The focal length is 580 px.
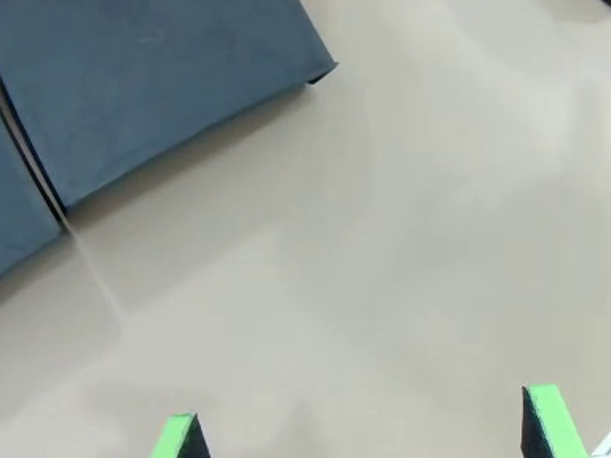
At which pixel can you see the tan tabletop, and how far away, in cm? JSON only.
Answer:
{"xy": [401, 225], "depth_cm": 44.7}

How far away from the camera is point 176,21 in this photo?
0.37 m

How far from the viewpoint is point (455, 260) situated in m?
0.45

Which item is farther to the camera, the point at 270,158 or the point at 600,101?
the point at 600,101

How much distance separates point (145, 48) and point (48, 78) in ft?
0.22

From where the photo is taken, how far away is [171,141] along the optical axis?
367mm

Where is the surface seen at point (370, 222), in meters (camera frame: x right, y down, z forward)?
(0.050, -0.005, 0.443)

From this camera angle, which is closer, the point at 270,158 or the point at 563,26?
the point at 270,158

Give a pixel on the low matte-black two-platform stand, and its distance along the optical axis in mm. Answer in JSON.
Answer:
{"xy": [130, 16], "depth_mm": 364}

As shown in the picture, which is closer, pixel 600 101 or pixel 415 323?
pixel 415 323

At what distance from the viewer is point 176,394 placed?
14.90 inches

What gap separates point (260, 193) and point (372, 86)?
0.454 ft

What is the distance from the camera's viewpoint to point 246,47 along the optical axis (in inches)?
15.28

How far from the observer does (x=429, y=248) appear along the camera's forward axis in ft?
1.46

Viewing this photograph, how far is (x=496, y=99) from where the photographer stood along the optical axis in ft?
1.65

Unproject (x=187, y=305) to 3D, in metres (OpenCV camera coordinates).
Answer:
(-0.083, 0.053, 0.398)

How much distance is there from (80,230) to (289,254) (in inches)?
6.09

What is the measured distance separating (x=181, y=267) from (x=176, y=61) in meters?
0.14

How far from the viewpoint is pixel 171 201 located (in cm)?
41.8
